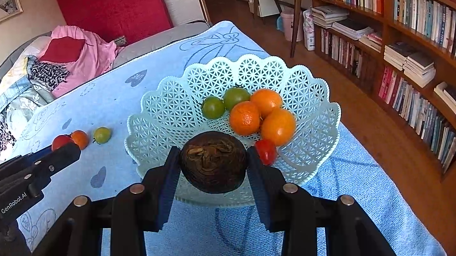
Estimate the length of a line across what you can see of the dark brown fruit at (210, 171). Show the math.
Real size ≈ 3.8 cm
Edges: (207, 193), (218, 131)
Size in pixels = √((218 - 207)² + (193 - 131)²) = 63 px
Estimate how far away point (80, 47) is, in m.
1.568
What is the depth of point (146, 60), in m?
0.523
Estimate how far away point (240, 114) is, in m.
0.204
